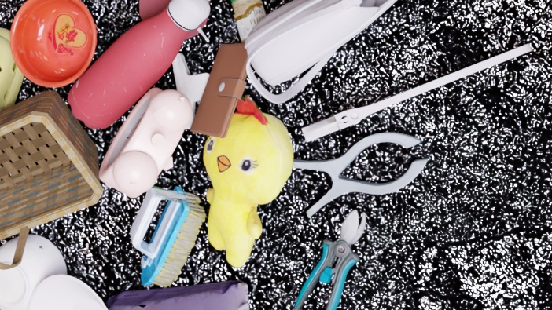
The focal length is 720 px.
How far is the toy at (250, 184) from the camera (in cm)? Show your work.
Edge pixels: (275, 117), (211, 246)
Actual size ≈ 17.6 cm
Size in the image = √((275 − 211)² + (246 − 117)²) = 144 px
Depth = focal length × actual size / size in the image = 720 × 17.6 / 144 = 88.0 cm
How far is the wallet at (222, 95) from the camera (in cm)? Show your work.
Edge pixels: (241, 43), (208, 136)
Actual size ≈ 12.1 cm
Size in the image = √((241 − 208)² + (136 − 43)²) = 99 px
Depth = focal length × actual size / size in the image = 720 × 12.1 / 99 = 88.0 cm
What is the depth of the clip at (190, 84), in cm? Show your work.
Edge pixels: (172, 63), (205, 88)
Actual size ≈ 5.4 cm
Size in the image = √((205 − 172)² + (88 − 63)²) = 41 px
Depth = focal length × actual size / size in the image = 720 × 5.4 / 41 = 94.8 cm
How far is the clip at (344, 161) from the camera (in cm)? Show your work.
Edge pixels: (294, 168), (410, 135)
Actual size ≈ 14.6 cm
Size in the image = √((410 − 294)² + (168 − 135)²) = 121 px
Depth = focal length × actual size / size in the image = 720 × 14.6 / 121 = 86.9 cm
